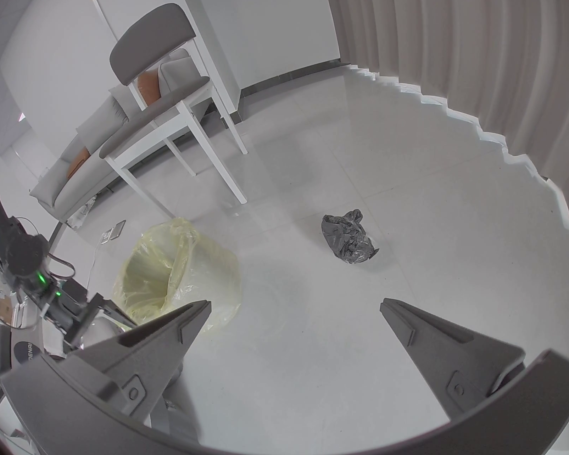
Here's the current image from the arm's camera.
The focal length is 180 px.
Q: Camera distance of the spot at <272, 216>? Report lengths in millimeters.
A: 625
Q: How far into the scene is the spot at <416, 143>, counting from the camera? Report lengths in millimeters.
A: 594
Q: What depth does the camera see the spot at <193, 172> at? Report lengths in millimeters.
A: 964
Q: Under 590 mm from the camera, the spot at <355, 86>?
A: no
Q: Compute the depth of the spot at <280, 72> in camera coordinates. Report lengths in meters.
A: 1.497
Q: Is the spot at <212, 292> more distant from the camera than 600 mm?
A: no
